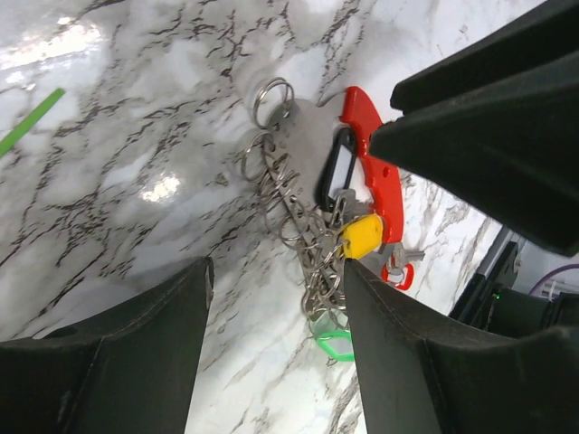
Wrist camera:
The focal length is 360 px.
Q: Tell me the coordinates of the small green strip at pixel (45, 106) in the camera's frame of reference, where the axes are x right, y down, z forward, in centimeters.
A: (-7.3, -3.4, 10.4)
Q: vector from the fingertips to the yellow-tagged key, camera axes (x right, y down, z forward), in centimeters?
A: (5.0, -1.1, 6.8)
